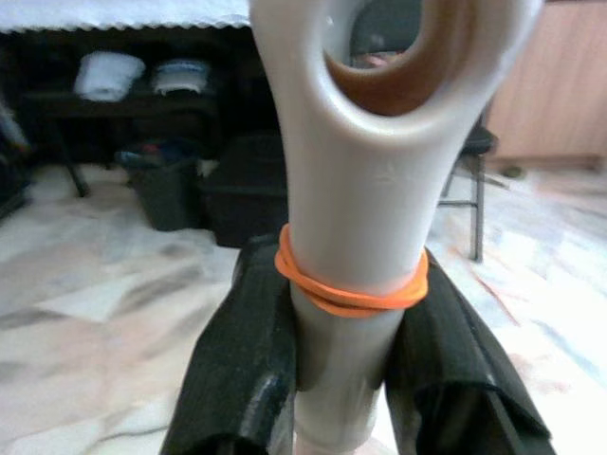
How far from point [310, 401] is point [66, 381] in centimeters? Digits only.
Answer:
110.2
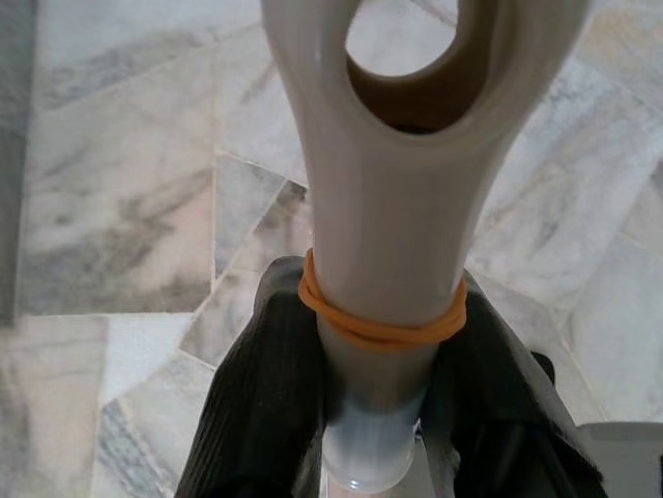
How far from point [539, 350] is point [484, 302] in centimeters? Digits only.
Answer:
68.5
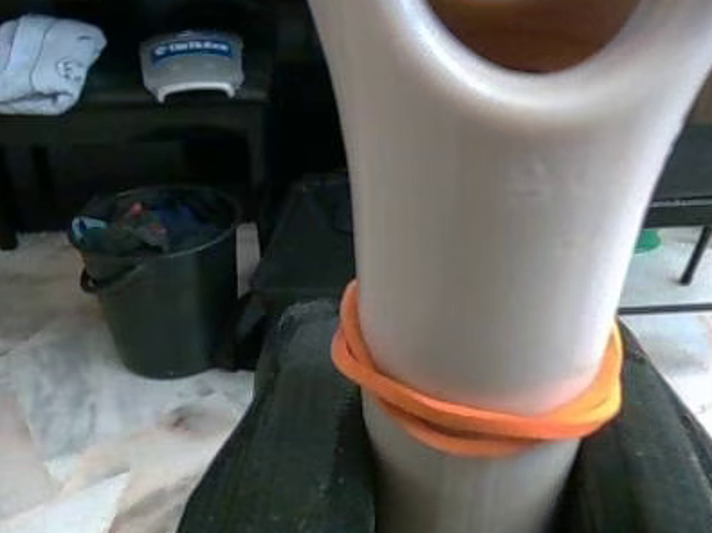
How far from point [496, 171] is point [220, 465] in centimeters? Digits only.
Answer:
3.6
